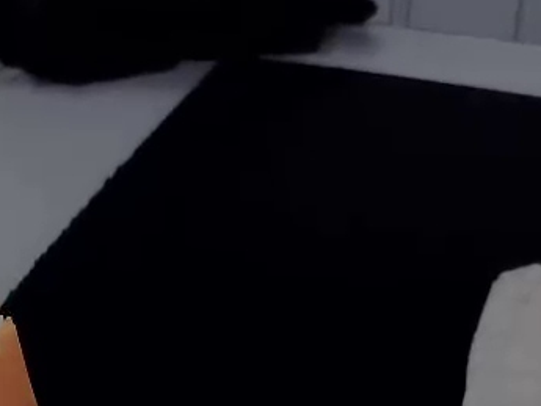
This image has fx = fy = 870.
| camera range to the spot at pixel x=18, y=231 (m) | 0.59 |
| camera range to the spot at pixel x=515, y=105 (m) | 0.82 |
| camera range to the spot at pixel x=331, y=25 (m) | 1.08 |
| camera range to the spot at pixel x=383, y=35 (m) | 1.06 |
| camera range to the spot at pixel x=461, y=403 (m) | 0.42 |
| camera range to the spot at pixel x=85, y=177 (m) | 0.67 |
